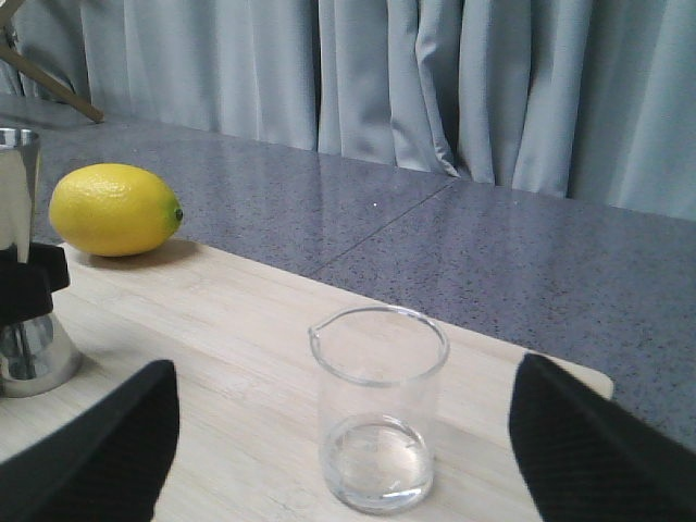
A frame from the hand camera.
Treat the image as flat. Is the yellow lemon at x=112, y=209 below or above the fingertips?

Above.

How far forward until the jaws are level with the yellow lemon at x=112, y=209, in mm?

232 millimetres.

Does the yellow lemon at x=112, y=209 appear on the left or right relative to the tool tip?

Left.

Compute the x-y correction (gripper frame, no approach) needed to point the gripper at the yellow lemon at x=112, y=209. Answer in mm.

150 millimetres to the left / 25 millimetres down.

